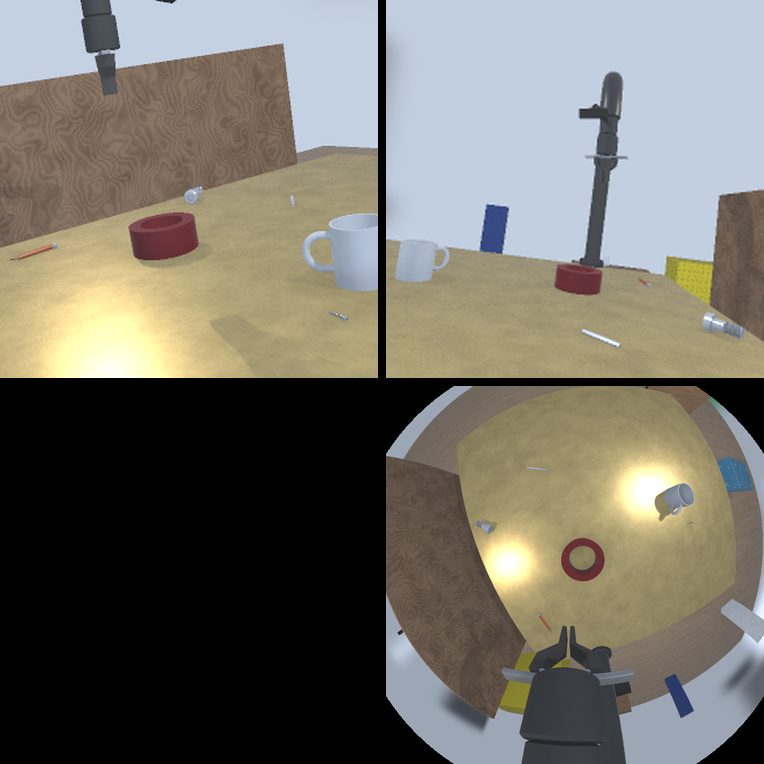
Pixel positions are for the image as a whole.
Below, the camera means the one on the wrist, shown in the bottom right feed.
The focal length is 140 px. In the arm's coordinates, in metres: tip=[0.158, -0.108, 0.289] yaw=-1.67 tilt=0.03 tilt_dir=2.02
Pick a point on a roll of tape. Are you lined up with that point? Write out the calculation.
Roll of tape: pixel (584, 572)
Spot straight below the gripper: (574, 576)
Error right in the image ~ 0.028 m
Error up in the image ~ 0.007 m
Image right, in the arm's axes = (cos(yaw), sin(yaw)) = (cos(-1.67), sin(-1.67)) = (-0.099, -0.995)
Image up, in the arm's axes = (-sin(yaw), cos(yaw)) = (0.995, -0.099)
Move = error right * image right + error up * image up = 0.028 * (-0.099, -0.995) + 0.007 * (0.995, -0.099) = (0.004, -0.029) m
Goal = tip + move = (0.158, -0.108) + (0.004, -0.029) = (0.162, -0.137) m
Length of the move = sqrt(0.004**2 + (-0.029)**2) = 0.029 m
Lined up (within 0.02 m)? 0.029 >= 0.02, so no
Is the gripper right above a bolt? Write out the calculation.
Bolt: pixel (485, 527)
Spot straight below the gripper: (574, 576)
Error right in the image ~ -0.272 m
Error up in the image ~ 0.157 m
Image right, in the arm's axes = (cos(yaw), sin(yaw)) = (cos(-1.67), sin(-1.67)) = (-0.099, -0.995)
Image up, in the arm's axes = (-sin(yaw), cos(yaw)) = (0.995, -0.099)
Move = error right * image right + error up * image up = -0.272 * (-0.099, -0.995) + 0.157 * (0.995, -0.099) = (0.183, 0.255) m
Goal = tip + move = (0.158, -0.108) + (0.183, 0.255) = (0.341, 0.147) m
Length of the move = sqrt(0.183**2 + 0.255**2) = 0.314 m
Lined up (within 0.02 m)? 0.314 >= 0.02, so no
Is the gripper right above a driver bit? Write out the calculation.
Driver bit: pixel (536, 468)
Spot straight below the gripper: (574, 576)
Error right in the image ~ -0.107 m
Error up in the image ~ 0.326 m
Image right, in the arm's axes = (cos(yaw), sin(yaw)) = (cos(-1.67), sin(-1.67)) = (-0.099, -0.995)
Image up, in the arm's axes = (-sin(yaw), cos(yaw)) = (0.995, -0.099)
Move = error right * image right + error up * image up = -0.107 * (-0.099, -0.995) + 0.326 * (0.995, -0.099) = (0.335, 0.074) m
Goal = tip + move = (0.158, -0.108) + (0.335, 0.074) = (0.493, -0.034) m
Length of the move = sqrt(0.335**2 + 0.074**2) = 0.343 m
Lined up (within 0.02 m)? 0.343 >= 0.02, so no
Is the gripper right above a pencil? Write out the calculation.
Pencil: pixel (544, 622)
Spot straight below the gripper: (574, 576)
Error right in the image ~ -0.112 m
Error up in the image ~ -0.181 m
Image right, in the arm's axes = (cos(yaw), sin(yaw)) = (cos(-1.67), sin(-1.67)) = (-0.099, -0.995)
Image up, in the arm's axes = (-sin(yaw), cos(yaw)) = (0.995, -0.099)
Move = error right * image right + error up * image up = -0.112 * (-0.099, -0.995) + (-0.181) * (0.995, -0.099) = (-0.169, 0.129) m
Goal = tip + move = (0.158, -0.108) + (-0.169, 0.129) = (-0.011, 0.021) m
Length of the move = sqrt((-0.169)**2 + 0.129**2) = 0.213 m
Lined up (within 0.02 m)? 0.213 >= 0.02, so no
